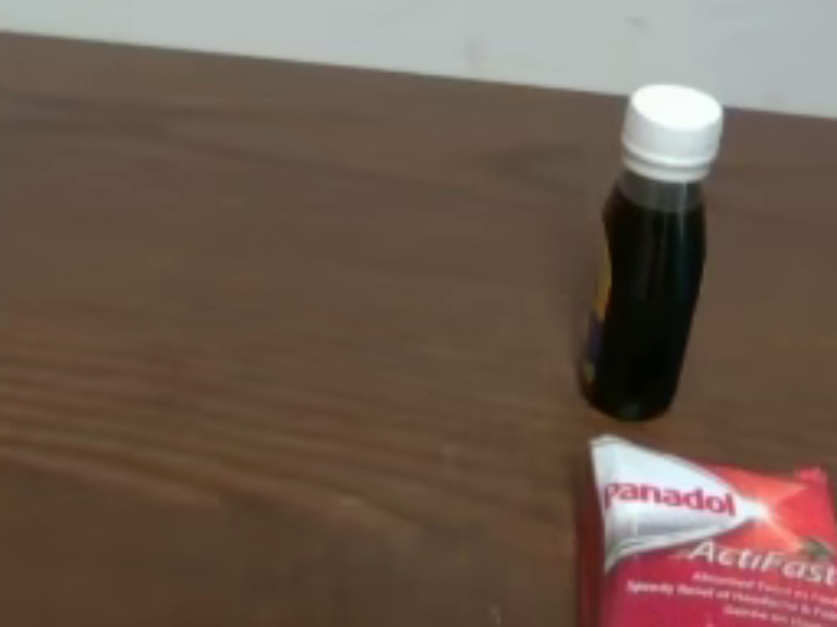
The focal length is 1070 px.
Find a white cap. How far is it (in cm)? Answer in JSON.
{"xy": [671, 115], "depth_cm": 31.9}
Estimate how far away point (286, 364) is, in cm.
38.9
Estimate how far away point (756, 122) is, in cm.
58.2
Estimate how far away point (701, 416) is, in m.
0.37
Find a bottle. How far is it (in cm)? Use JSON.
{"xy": [649, 275], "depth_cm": 33.9}
